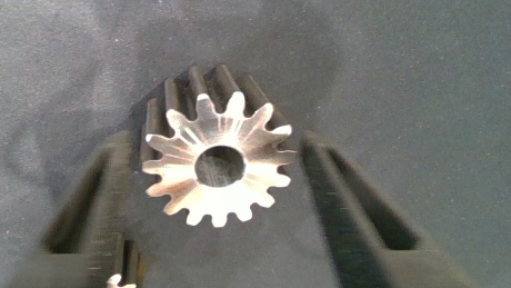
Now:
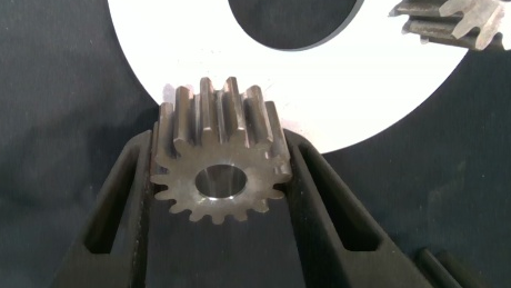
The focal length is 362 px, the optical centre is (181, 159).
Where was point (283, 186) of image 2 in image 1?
on the gripper
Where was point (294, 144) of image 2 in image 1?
on the gripper
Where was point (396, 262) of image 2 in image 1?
on the gripper
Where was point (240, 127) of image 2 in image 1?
moved
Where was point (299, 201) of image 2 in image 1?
on the gripper
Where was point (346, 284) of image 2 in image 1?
on the gripper
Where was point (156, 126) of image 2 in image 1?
on the gripper
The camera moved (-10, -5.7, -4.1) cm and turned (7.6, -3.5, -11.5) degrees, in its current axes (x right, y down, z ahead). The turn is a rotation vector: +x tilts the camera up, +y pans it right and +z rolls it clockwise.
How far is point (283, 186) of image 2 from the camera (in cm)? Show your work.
Same point in image 1: it moves with the camera, so can't triangulate
Depth ≈ 10.9 cm
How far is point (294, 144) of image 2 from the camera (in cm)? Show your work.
Same point in image 1: it moves with the camera, so can't triangulate
Depth ≈ 11.0 cm
